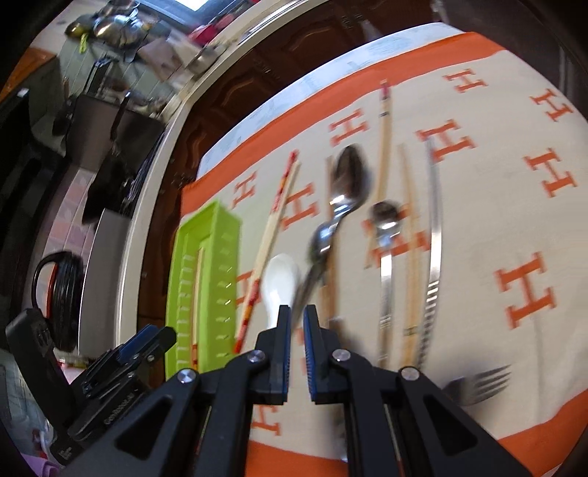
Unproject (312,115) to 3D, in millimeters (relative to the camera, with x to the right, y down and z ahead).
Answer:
(24, -199, 284)

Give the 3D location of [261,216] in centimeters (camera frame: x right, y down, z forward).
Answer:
(-4.3, -4.5, 27.9)

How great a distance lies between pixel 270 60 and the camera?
0.609 metres

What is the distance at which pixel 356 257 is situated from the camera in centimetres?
18.7

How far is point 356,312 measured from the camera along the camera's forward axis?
17.2 cm

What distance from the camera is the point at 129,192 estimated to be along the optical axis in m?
0.610

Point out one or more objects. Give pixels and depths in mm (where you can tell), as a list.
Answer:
- fork (481, 382)
- white spoon (278, 283): 219 mm

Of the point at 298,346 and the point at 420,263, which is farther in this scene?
the point at 298,346

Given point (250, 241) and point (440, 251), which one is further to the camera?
point (250, 241)

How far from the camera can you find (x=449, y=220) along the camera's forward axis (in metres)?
0.145

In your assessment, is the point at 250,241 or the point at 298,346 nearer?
the point at 298,346

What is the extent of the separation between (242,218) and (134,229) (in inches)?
12.32

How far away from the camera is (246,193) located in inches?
12.41

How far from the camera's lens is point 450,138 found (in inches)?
6.12

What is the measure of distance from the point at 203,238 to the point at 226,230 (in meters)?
0.104

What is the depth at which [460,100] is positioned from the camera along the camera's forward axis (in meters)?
0.151

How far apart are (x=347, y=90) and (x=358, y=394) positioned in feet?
1.141

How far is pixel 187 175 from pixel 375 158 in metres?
0.614
